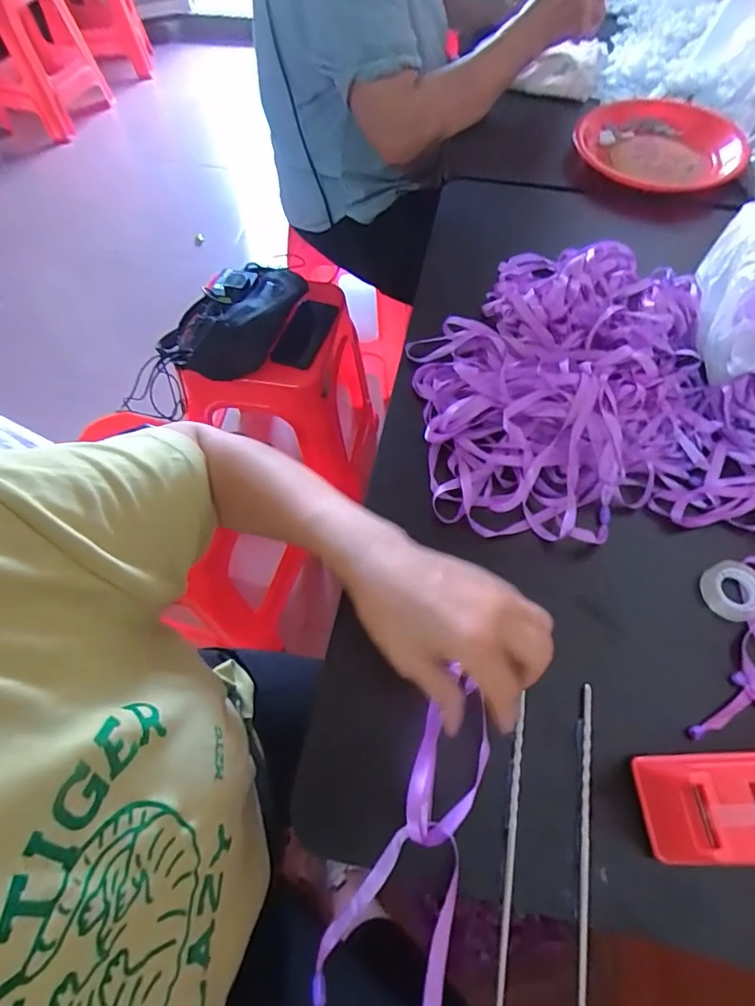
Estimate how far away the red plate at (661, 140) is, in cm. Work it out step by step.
Endpoints: (573, 143), (750, 144)
Physical size ~ 25.8 cm
Size in the image = sqrt((750 - 573)**2 + (144 - 143)**2) = 177 px
Focal length ~ 480 px
Distance from the camera = focal length * physical size / size in the image = 480 * 25.8 / 177 = 70.0 cm
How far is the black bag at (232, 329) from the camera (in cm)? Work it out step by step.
Endpoints: (287, 269), (193, 372)
Physical size ~ 26.3 cm
Size in the image = sqrt((287 - 193)**2 + (372 - 269)**2) = 139 px
Distance from the camera = focal length * physical size / size in the image = 480 * 26.3 / 139 = 90.8 cm
